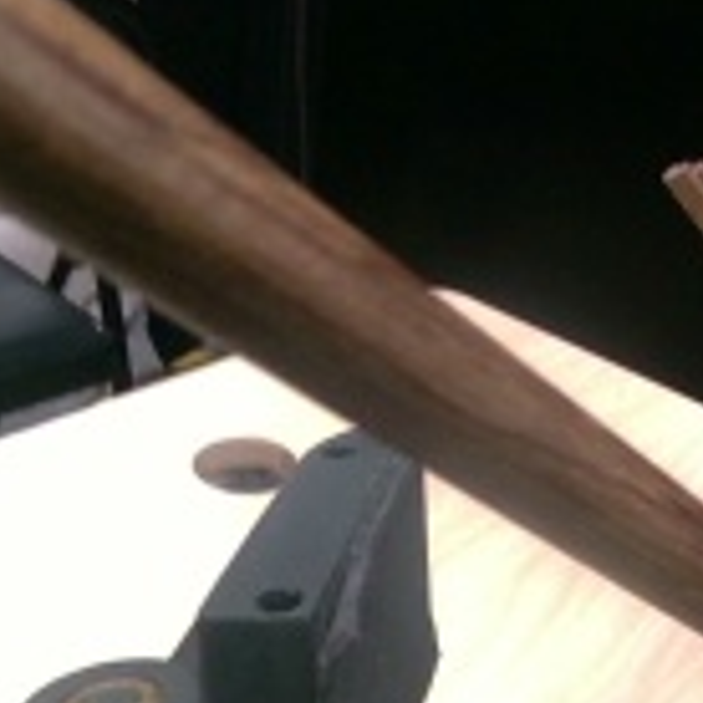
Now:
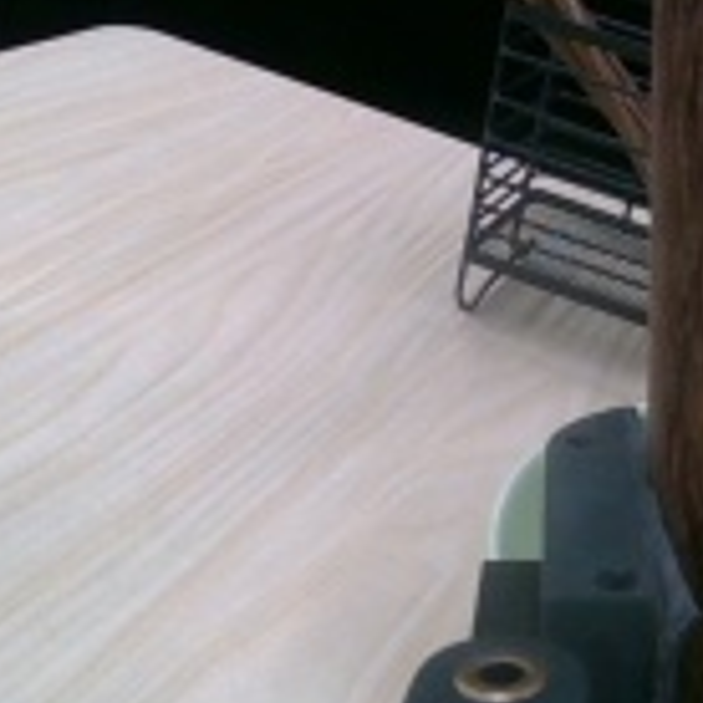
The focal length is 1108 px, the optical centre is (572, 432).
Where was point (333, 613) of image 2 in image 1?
out of view
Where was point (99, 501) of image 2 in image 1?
out of view
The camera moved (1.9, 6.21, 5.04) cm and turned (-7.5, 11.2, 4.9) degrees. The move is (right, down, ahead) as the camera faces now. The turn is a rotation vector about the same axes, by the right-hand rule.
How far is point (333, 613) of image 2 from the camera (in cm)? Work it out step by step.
Match in image 1: out of view, so can't triangulate
Estimated depth ≈ 31.2 cm
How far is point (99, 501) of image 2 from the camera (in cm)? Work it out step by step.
Match in image 1: out of view, so can't triangulate
Estimated depth ≈ 32.6 cm
